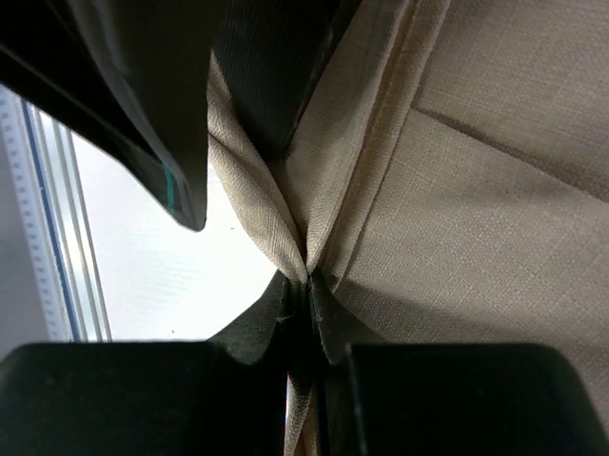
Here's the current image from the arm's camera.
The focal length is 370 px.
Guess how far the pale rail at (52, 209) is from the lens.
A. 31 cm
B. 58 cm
A
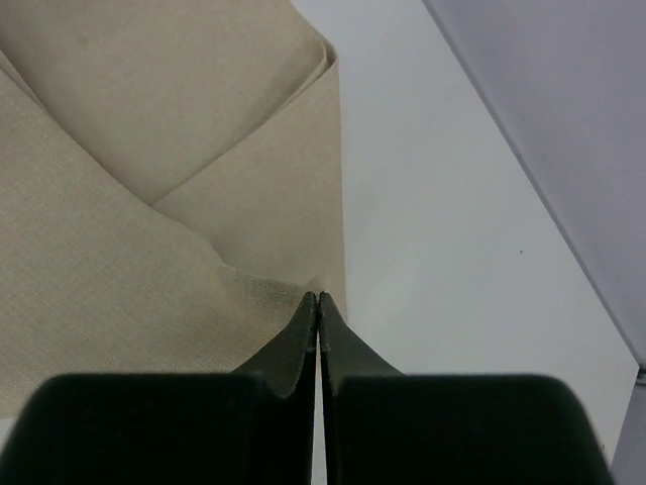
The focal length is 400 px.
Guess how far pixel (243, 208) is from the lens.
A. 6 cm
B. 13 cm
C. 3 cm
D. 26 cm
D
